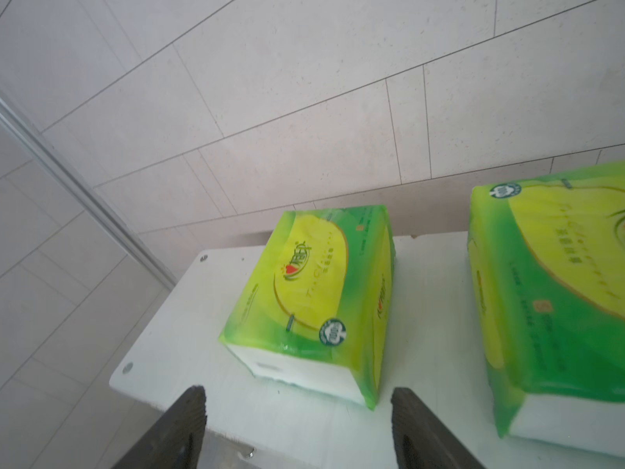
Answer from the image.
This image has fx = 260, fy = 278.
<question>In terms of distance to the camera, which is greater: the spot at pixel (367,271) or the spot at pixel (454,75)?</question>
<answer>The spot at pixel (454,75)</answer>
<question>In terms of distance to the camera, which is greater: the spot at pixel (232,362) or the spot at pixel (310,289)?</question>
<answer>The spot at pixel (232,362)</answer>
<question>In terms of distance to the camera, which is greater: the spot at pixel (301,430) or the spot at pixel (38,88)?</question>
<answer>The spot at pixel (38,88)</answer>
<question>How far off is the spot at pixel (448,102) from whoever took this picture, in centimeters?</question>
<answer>30.8 centimeters</answer>
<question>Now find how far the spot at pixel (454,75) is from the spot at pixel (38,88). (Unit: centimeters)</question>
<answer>63.3 centimeters</answer>
